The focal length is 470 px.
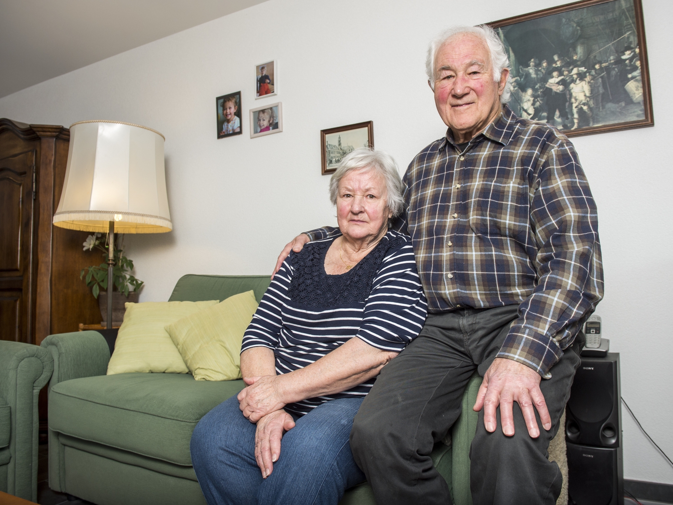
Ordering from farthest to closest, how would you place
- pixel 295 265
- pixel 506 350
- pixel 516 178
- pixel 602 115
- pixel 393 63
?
pixel 393 63 → pixel 602 115 → pixel 295 265 → pixel 516 178 → pixel 506 350

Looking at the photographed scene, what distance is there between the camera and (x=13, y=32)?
120 inches

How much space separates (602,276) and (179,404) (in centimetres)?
121

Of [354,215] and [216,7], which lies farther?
[216,7]

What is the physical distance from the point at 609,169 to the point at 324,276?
1.22m

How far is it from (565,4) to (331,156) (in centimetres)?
118

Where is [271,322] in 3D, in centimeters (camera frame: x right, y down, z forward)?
(-20, 21, 142)

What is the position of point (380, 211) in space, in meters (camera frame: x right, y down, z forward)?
(0.13, -0.12, 1.38)

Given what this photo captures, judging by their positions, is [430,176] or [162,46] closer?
[430,176]

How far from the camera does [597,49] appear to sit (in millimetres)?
1814

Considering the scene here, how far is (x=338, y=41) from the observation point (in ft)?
7.95

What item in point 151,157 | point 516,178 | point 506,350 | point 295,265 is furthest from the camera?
point 151,157

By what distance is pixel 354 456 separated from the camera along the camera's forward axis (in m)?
1.06

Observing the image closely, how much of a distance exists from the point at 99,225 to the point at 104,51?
1.35 m

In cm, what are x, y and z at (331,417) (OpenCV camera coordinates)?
(-1, 39, 112)

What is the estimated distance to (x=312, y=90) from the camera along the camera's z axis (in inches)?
98.2

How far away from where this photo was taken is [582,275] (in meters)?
1.03

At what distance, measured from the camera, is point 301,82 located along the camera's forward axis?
8.29ft

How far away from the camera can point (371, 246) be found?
4.68 ft

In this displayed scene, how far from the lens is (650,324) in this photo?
173 centimetres

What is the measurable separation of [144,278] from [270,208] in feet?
3.54

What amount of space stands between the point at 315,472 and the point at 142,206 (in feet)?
6.41
